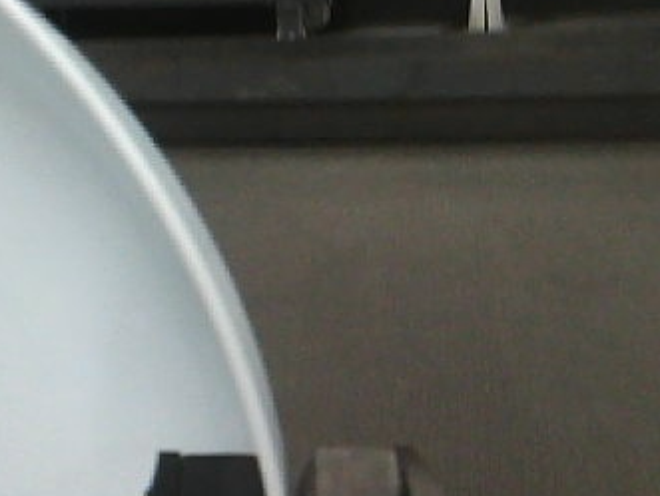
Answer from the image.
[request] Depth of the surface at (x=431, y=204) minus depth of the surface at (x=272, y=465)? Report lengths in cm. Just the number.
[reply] 73.5
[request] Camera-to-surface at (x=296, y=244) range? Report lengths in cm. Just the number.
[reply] 76.7
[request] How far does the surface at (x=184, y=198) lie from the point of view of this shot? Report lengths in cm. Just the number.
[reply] 10.8
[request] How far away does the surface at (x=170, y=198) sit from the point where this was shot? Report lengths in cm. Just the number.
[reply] 10.6
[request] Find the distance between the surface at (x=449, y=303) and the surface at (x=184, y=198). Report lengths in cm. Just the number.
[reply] 56.2
